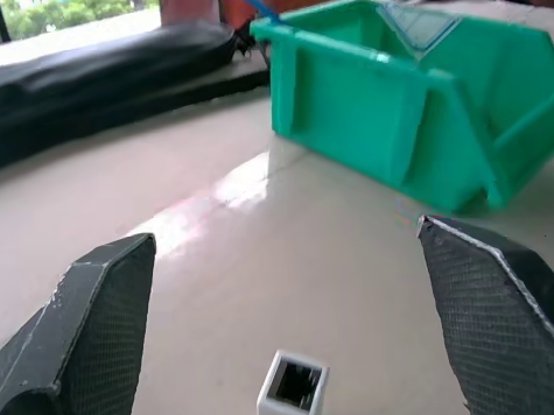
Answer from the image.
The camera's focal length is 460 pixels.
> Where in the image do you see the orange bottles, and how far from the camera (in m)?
I can't see the orange bottles here.
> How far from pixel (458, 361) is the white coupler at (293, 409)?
0.064 meters
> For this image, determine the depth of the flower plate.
This photo doesn't show any flower plate.
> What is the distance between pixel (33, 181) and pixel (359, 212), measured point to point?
0.208 meters
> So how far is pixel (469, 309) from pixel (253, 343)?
0.122 meters
